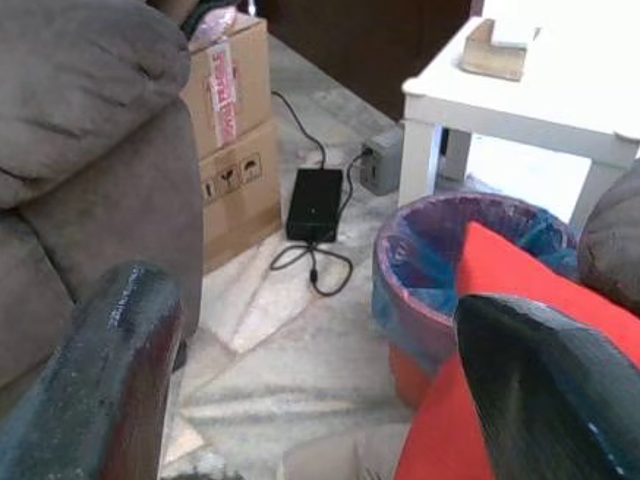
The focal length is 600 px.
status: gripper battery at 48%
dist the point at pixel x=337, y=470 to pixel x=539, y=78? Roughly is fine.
About 0.67 metres.
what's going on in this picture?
it's a view past two dark gripper fingers of a room with a grey padded seat, stacked cardboard boxes, a black power brick with cables, a lined bin and a white table, with something red held up close on the right.
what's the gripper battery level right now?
48%
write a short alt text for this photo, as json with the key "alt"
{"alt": "a cluttered floor with cardboard boxes, a black power adapter, a lined bin and a white table"}
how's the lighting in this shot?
it's bright overall, with the top of the white table blown out.
